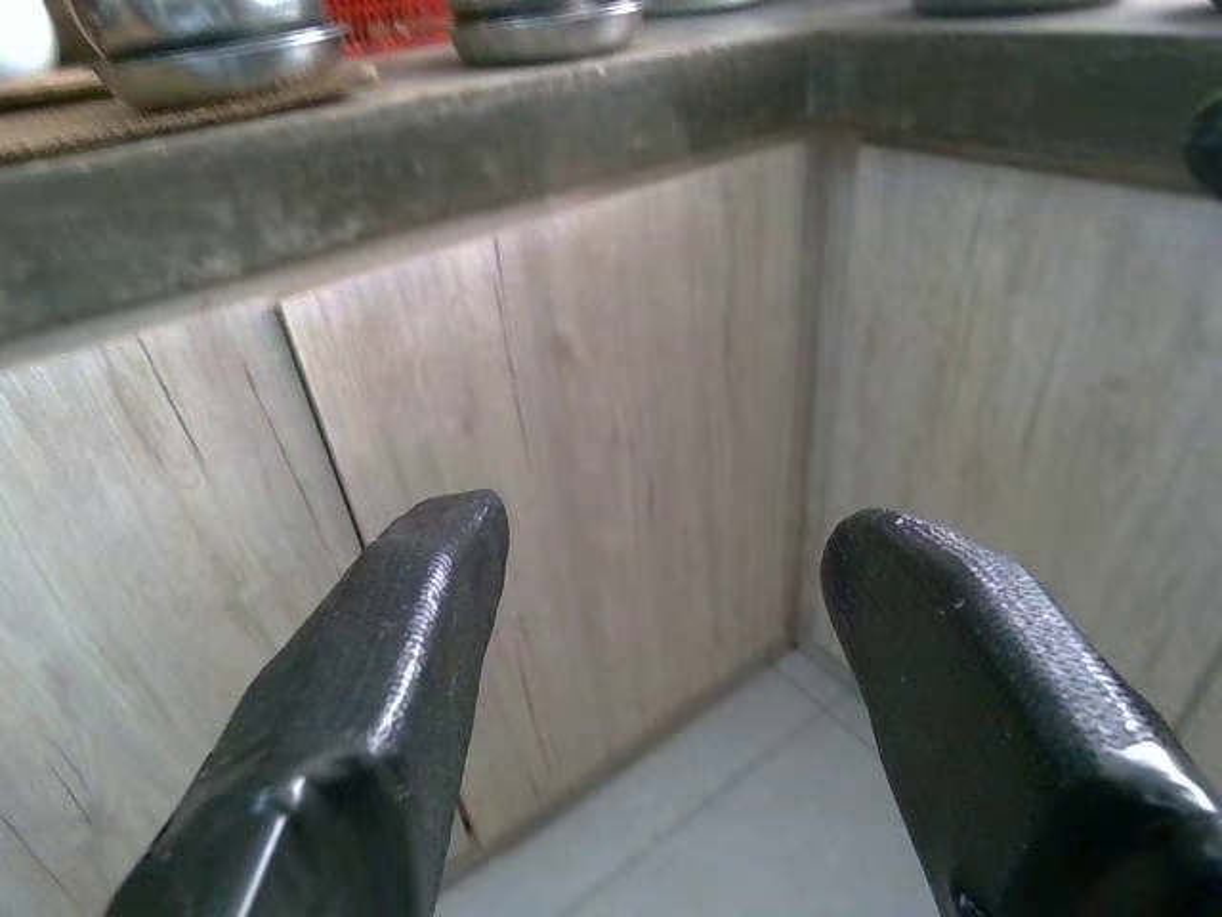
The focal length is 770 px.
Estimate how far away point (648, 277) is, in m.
0.651
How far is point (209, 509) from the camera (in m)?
0.512
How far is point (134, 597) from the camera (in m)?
0.508
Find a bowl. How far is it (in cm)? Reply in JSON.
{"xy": [111, 37], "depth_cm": 44.9}
